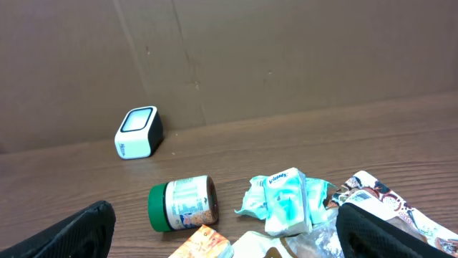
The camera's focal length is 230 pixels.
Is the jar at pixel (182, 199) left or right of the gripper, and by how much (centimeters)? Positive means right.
-6

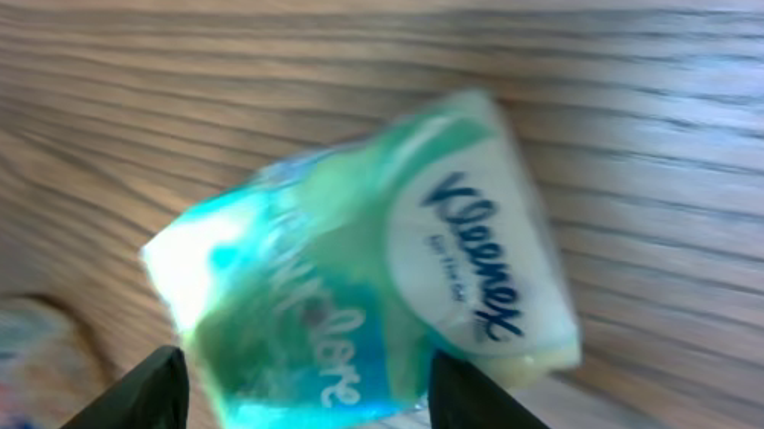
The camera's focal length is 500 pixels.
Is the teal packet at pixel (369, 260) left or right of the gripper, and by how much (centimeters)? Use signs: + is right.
1

